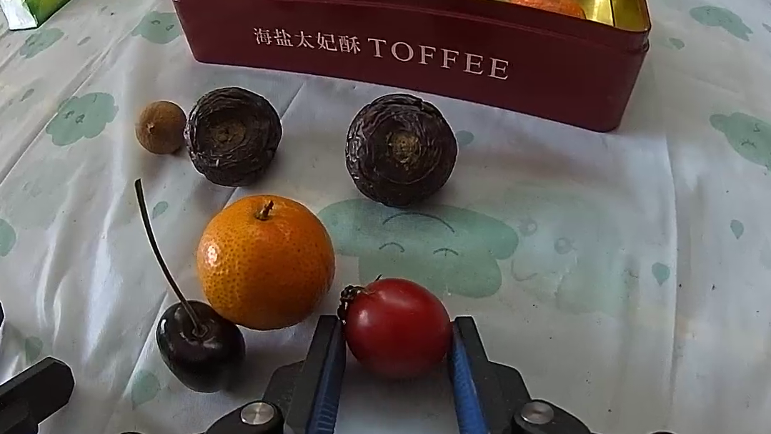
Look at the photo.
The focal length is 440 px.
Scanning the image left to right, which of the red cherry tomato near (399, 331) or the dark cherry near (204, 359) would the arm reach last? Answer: The red cherry tomato
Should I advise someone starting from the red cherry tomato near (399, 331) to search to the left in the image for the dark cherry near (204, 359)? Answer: Yes
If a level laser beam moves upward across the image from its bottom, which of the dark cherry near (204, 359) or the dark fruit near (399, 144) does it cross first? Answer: The dark cherry
